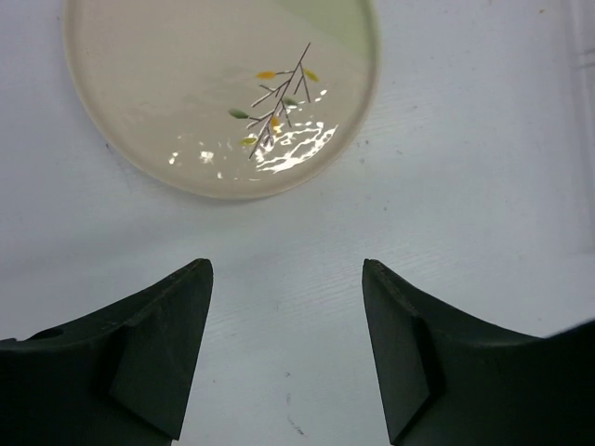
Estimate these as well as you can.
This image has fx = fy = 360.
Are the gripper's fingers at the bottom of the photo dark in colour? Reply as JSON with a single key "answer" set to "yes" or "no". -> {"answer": "yes"}
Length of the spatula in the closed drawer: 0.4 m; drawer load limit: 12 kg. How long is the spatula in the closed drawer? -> The spatula in the closed drawer is 0.4 m long.
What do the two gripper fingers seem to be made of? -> Black plastic or rubber
Give me the depth of the twig motif near x=283, y=89. Tell me briefly. -> The depth is 26.8cm.
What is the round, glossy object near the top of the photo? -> A plate
